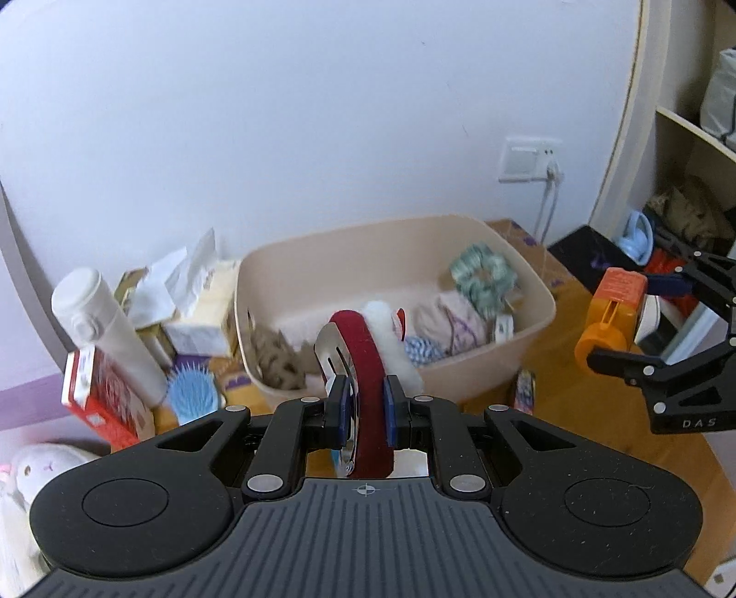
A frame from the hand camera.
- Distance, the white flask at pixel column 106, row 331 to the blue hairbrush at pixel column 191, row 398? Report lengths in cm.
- 12.3 cm
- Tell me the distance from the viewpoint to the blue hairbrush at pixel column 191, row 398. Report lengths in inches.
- 13.3 in
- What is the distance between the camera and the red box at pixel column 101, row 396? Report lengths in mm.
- 237 mm
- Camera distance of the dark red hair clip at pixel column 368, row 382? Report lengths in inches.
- 5.0 in
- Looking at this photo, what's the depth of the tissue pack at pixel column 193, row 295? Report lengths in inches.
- 14.9 in
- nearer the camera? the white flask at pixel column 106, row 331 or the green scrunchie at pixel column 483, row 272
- the white flask
